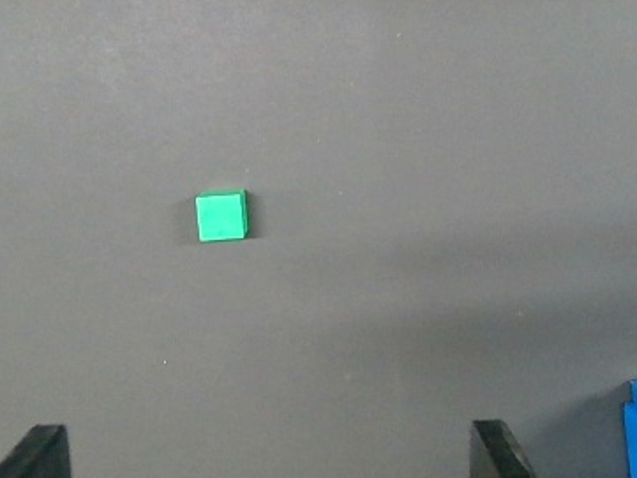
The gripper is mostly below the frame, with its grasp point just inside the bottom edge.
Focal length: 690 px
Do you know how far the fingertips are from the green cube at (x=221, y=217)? 38.6 centimeters, roughly.
